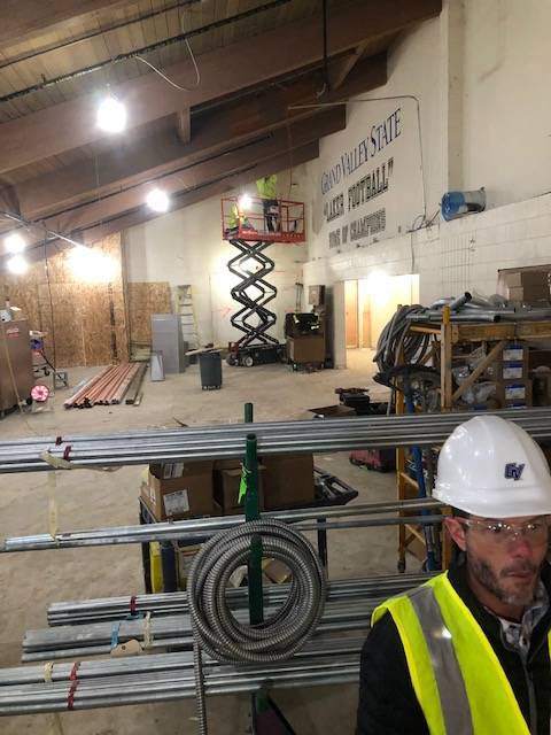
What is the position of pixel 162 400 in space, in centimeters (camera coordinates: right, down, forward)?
(-205, 59, 882)

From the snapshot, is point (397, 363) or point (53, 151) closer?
point (397, 363)

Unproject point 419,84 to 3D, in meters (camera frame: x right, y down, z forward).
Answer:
(1.99, -3.90, 6.70)

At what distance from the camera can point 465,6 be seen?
5.70 m

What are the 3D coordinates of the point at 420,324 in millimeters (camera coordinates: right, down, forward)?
(1021, -303, 3418)

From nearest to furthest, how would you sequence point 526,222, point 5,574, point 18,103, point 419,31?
point 5,574
point 526,222
point 18,103
point 419,31

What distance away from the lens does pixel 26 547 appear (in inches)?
67.4

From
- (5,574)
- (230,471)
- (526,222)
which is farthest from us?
(526,222)

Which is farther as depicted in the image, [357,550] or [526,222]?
[526,222]

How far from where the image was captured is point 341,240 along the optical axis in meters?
10.9

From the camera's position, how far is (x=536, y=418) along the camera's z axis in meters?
1.86

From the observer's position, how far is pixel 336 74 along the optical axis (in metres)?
7.80

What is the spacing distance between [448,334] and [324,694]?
1.98 metres

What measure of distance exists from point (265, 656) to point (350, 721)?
0.86 metres

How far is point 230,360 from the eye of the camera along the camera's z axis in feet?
41.5

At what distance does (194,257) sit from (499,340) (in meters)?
12.0

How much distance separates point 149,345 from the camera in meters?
14.1

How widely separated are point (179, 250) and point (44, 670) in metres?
13.0

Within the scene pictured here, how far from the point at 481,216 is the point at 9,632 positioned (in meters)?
5.31

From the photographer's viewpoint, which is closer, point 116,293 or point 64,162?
point 64,162

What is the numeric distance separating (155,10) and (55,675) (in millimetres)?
5254

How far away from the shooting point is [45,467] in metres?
1.70

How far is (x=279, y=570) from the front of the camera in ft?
9.12
